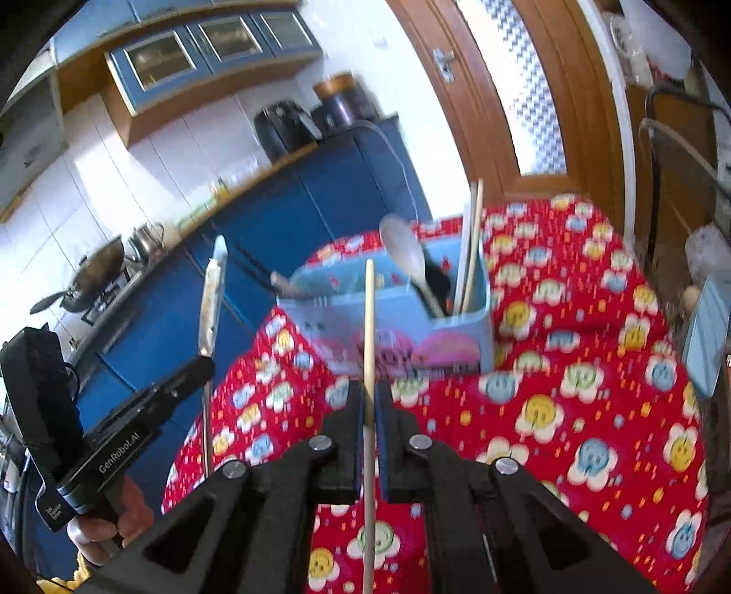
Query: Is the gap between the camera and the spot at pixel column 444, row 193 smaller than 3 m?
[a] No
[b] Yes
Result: [b] Yes
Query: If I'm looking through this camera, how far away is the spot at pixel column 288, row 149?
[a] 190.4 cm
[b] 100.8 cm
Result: [b] 100.8 cm
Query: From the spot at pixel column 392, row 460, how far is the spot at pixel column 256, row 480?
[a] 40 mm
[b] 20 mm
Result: [a] 40 mm
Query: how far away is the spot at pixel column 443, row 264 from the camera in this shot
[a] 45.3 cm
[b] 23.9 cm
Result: [b] 23.9 cm
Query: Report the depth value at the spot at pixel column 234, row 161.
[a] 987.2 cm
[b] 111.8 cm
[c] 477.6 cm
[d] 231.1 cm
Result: [b] 111.8 cm
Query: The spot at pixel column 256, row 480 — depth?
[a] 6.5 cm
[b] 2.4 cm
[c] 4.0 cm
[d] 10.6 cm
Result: [a] 6.5 cm
